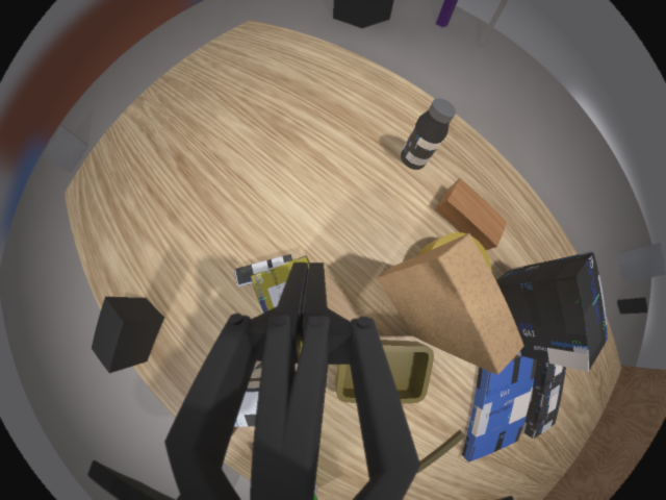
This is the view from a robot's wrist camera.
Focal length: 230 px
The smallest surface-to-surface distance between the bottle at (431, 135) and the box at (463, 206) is 2 inches.
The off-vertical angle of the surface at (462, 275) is 90°.
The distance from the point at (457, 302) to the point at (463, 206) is 8 inches.
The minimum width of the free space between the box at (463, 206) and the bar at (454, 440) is 11 inches.
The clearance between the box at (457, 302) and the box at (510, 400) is 4 inches.
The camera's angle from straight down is 10°.
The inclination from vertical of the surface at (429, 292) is 0°.
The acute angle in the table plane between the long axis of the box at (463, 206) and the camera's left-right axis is 38°.
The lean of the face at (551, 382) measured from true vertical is 89°.
